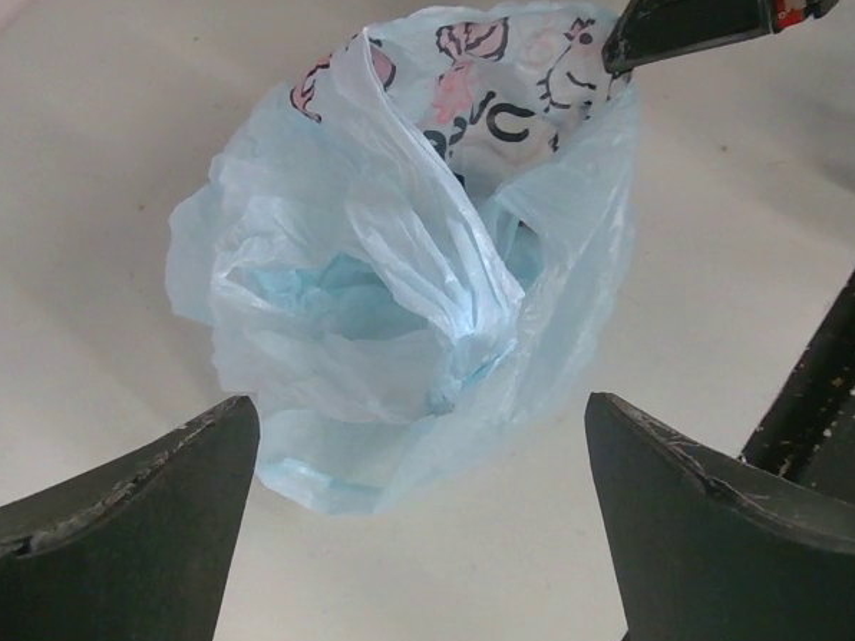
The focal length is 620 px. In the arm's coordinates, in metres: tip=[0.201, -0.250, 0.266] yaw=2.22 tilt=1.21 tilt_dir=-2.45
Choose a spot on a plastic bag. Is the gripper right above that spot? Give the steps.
Plastic bag: pixel (402, 233)
Spot straight below the gripper: (472, 496)
Gap right in the image ≈ -0.010 m
Gap up in the image ≈ 0.068 m
Image right, in the arm's axes = (cos(yaw), sin(yaw)) = (cos(2.22), sin(2.22)) = (-0.605, 0.797)
Image up, in the arm's axes = (-sin(yaw), cos(yaw)) = (-0.797, -0.605)
Move = gap right × image right + gap up × image up = -0.010 × (-0.605, 0.797) + 0.068 × (-0.797, -0.605) = (-0.048, -0.049) m
Target = tip + move = (0.201, -0.250) + (-0.048, -0.049) = (0.153, -0.299) m
Distance to move = √((-0.048)² + (-0.049)²) = 0.069 m
Lined up (within 0.02 m)? 0.069 ≥ 0.02, so no
